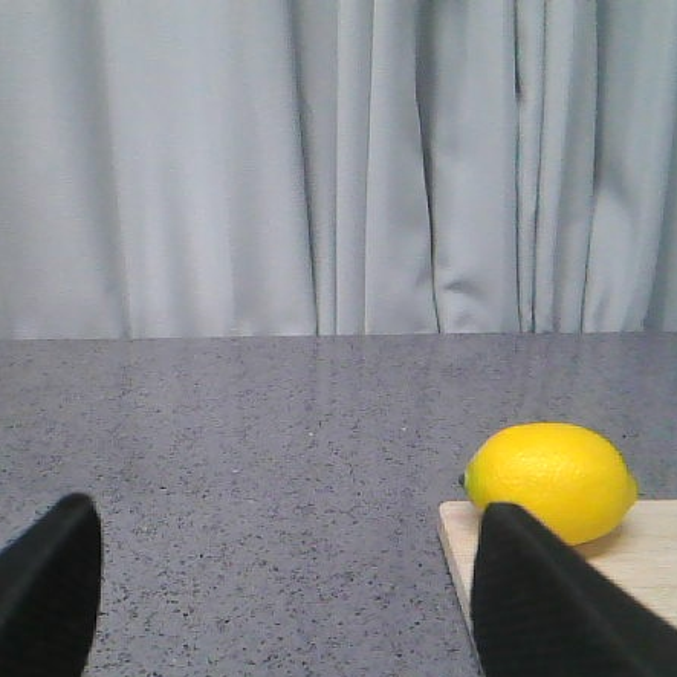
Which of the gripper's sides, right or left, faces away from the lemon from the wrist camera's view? Left
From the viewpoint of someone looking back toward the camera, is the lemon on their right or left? Left
